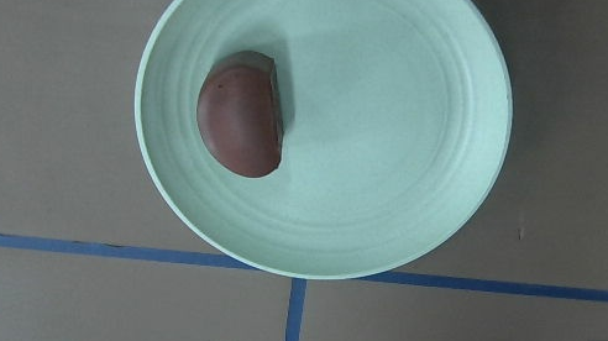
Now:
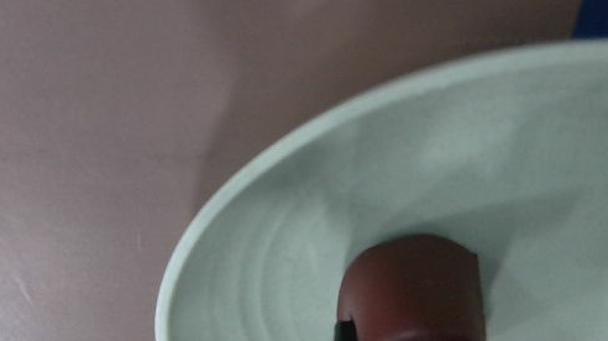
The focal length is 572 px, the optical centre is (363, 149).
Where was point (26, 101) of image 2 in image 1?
out of view
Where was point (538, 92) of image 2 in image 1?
out of view
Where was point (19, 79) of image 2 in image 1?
out of view
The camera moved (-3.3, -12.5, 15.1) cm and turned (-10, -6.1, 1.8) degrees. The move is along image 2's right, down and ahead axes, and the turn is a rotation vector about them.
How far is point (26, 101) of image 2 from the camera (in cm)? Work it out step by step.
Same point in image 1: out of view, so can't triangulate
Depth ≈ 13.2 cm
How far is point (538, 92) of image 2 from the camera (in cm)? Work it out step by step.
Same point in image 1: out of view, so can't triangulate
Depth ≈ 11.3 cm
